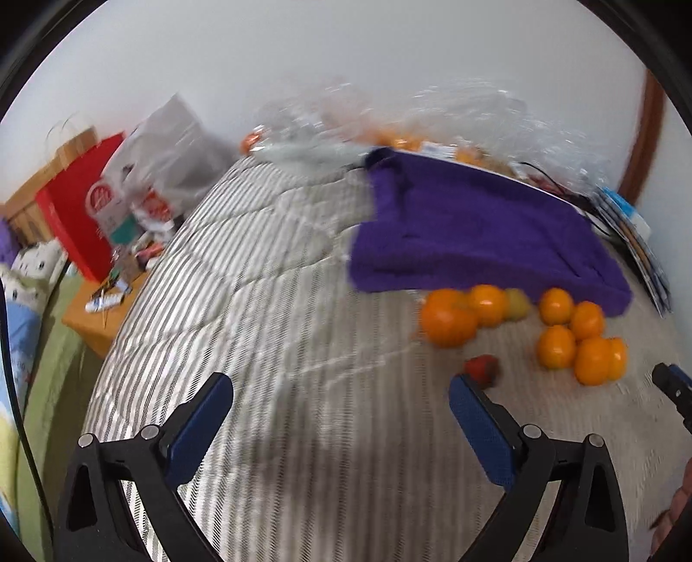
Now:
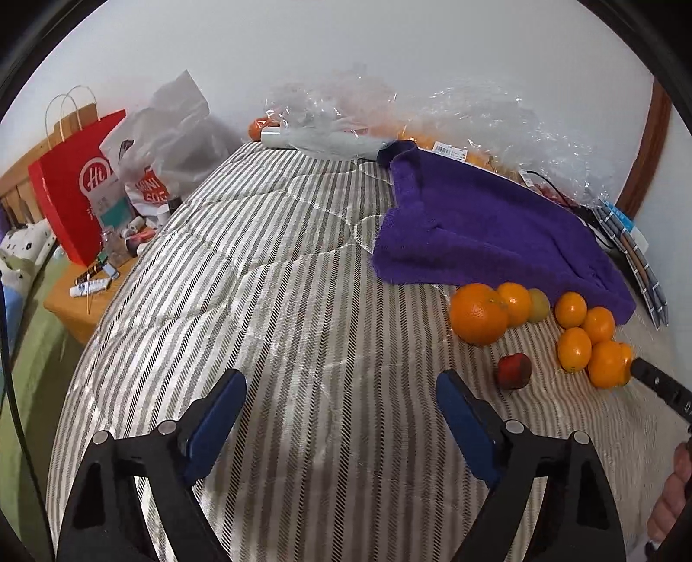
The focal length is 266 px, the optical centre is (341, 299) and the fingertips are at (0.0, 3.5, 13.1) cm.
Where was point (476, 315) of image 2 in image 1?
[442, 319]
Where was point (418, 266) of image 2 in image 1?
[396, 274]
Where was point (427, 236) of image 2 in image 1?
[399, 245]
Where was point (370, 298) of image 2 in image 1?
[347, 306]
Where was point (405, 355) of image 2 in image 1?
[377, 358]
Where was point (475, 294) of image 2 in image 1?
[443, 299]
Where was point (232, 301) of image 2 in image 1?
[226, 315]
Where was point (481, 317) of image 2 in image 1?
[448, 321]
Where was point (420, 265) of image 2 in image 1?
[398, 273]
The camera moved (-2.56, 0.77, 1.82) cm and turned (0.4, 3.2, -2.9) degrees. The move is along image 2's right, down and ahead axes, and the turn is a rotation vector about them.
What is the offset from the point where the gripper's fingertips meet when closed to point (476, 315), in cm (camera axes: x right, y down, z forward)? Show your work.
Match in image 1: (442, 319)
Lens distortion: too large to triangulate
Estimated depth: about 14.2 cm
Right of the camera: about 7.9 cm
Down from the camera: about 0.9 cm
From the fingertips = (right, down, depth) - fingertips = (7.9, 0.9, 14.2) - (0.0, 3.5, 13.1) = (7.9, -2.6, 1.1) cm
Would the fingertips close on that exact spot? no
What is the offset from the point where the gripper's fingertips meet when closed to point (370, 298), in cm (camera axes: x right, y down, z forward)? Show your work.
Match in image 1: (347, 306)
Lens distortion: small
Without the rotation = (347, 306) rotated by (-0.4, -3.2, 2.9) degrees = (332, 308)
Disparity in x = 332 - 370 = -38 px
Pixels from centre = 332 - 341 = -9 px
Depth = (focal length * move right - pixels from centre * move ahead) / disparity = (266 * (-2.56) - (-9) * 1.82) / (-38) = (-680.96 - (-16.38)) / (-38) = -664.58 / (-38) = 17.5 cm
Right of the camera = (x - centre x) * depth / focal length = (370 - 341) * 17.5 / 266 = 1.9 cm
Down from the camera = (y - centre y) * depth / focal length = (298 - 299) * 17.5 / 266 = -0.1 cm
From the fingertips = (right, down, depth) - fingertips = (1.9, -0.1, 17.5) - (0.0, 3.5, 13.1) = (1.9, -3.6, 4.4) cm
Would the fingertips close on that exact spot? no
